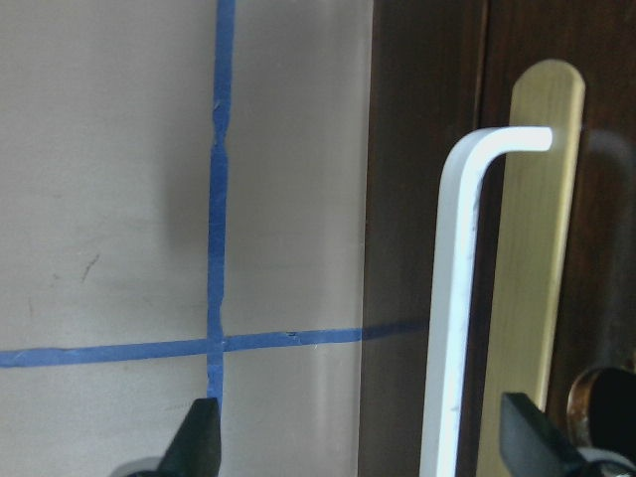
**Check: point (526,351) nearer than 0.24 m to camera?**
yes

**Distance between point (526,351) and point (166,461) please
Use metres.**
0.120 m

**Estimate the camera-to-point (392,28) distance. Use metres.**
0.251 m

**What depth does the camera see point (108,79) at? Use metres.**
0.245 m

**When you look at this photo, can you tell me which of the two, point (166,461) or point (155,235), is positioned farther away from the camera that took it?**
point (155,235)

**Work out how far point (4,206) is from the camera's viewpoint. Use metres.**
0.242 m

